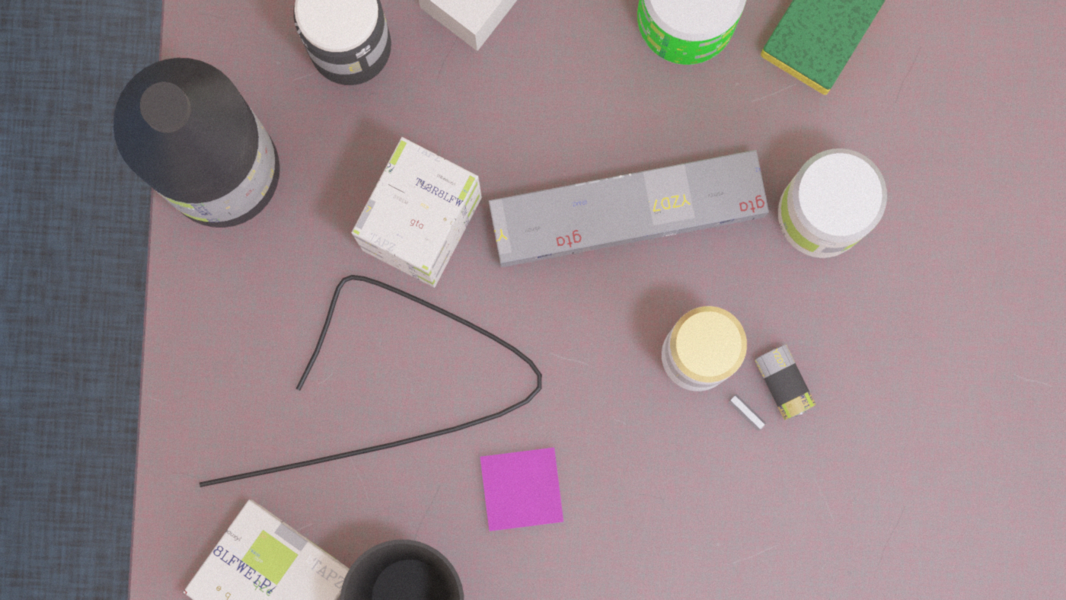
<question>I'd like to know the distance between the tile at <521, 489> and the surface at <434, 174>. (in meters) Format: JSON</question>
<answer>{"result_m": 0.26}</answer>
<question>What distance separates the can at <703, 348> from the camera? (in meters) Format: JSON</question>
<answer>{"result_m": 1.86}</answer>
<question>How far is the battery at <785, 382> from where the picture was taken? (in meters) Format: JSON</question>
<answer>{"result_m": 1.97}</answer>
